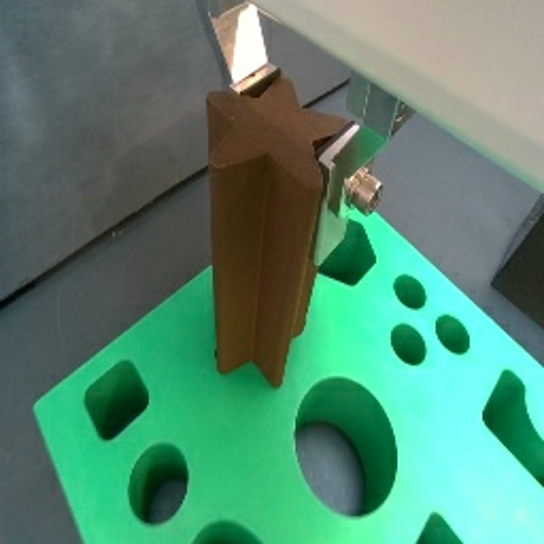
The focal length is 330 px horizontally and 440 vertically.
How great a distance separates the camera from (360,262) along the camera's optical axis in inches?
10.00

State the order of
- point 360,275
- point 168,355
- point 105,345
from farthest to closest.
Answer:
1. point 360,275
2. point 105,345
3. point 168,355

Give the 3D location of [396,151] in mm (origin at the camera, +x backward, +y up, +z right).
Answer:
(-387, 107, 153)

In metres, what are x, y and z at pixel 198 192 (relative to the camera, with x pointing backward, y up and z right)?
(-0.320, 0.059, -0.064)

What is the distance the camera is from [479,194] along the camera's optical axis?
1.187 feet

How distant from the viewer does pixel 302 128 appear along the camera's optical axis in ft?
0.407

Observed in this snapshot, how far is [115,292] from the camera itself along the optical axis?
0.844 ft

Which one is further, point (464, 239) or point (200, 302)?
point (464, 239)

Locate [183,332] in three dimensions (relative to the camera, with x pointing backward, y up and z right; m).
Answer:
(-0.190, -0.025, -0.047)

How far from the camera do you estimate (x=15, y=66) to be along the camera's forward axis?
23.6cm

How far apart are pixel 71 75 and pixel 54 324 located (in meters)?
0.144

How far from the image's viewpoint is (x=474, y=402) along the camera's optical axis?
185 millimetres

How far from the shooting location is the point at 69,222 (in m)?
0.261

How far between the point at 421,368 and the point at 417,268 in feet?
0.196

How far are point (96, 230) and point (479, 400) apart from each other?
0.286m

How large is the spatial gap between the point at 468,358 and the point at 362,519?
0.102m

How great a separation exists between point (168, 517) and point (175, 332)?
0.078 m

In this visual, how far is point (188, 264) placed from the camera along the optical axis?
27.7 cm

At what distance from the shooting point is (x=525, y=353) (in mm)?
204

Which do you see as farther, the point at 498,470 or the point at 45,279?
the point at 45,279

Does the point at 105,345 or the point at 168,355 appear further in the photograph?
the point at 105,345

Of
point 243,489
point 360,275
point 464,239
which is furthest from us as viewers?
point 464,239

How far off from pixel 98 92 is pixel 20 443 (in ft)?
0.658
